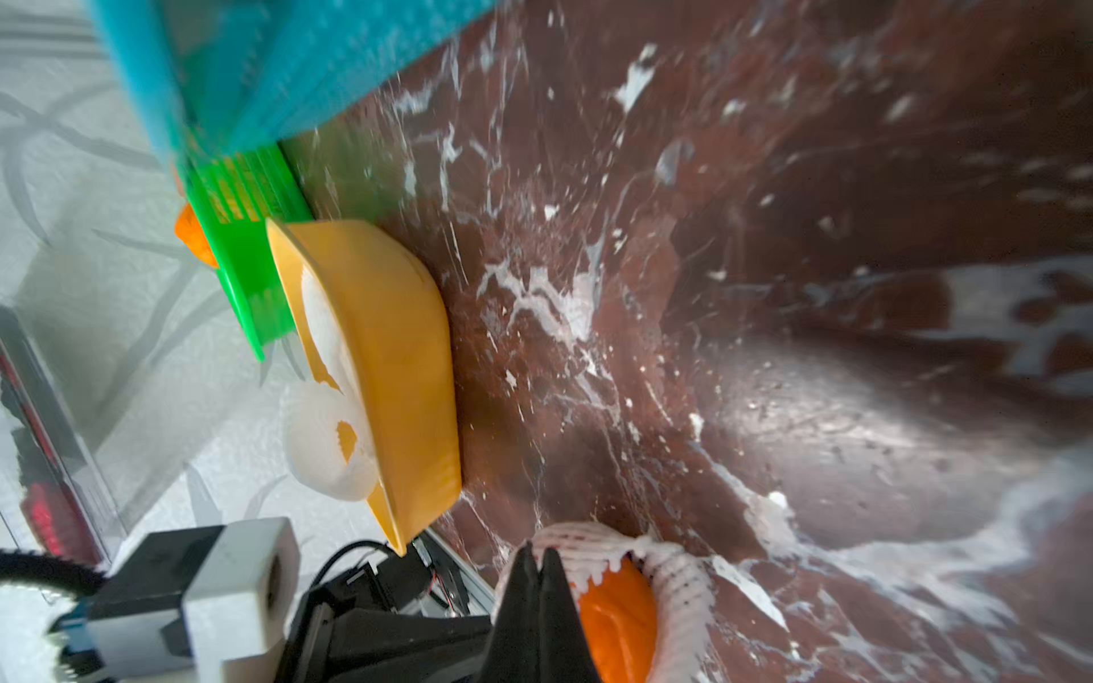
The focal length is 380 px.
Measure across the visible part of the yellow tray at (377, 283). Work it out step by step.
Real size ≈ 21.7 cm
Edge pixels: (338, 221), (437, 517)
Apparent size = sqrt((437 - 338)^2 + (517 - 221)^2) = 312 px
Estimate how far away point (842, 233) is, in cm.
8.4
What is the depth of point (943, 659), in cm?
9.6
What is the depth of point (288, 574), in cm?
14.3
